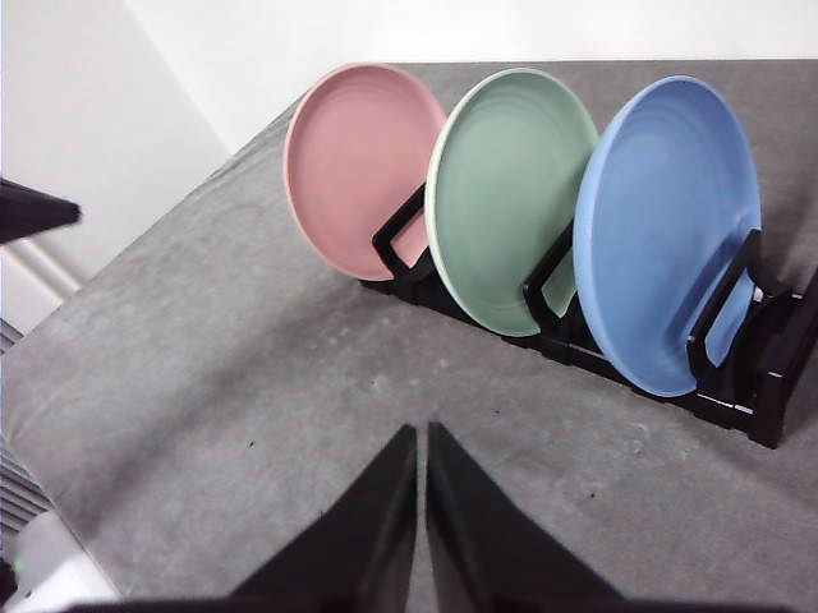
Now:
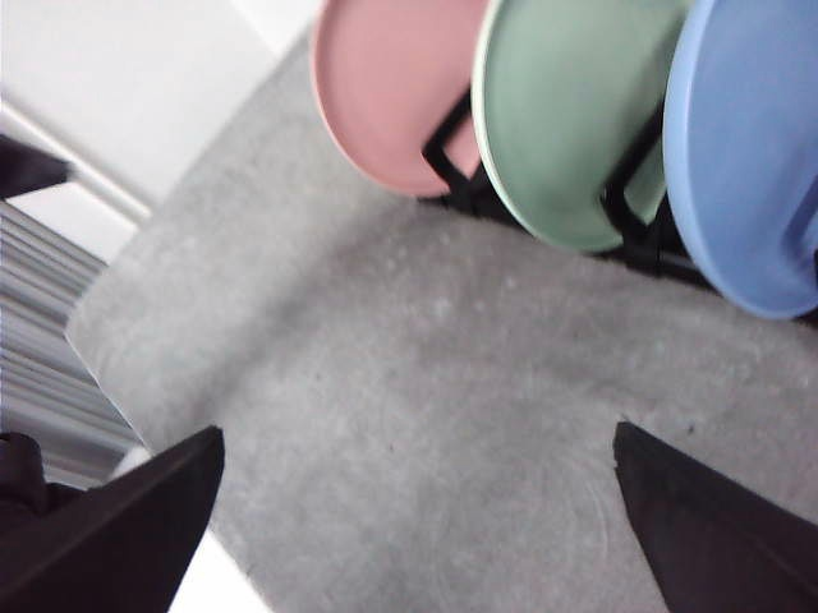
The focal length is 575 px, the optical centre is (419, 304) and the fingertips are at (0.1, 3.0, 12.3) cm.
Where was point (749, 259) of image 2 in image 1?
[640, 347]
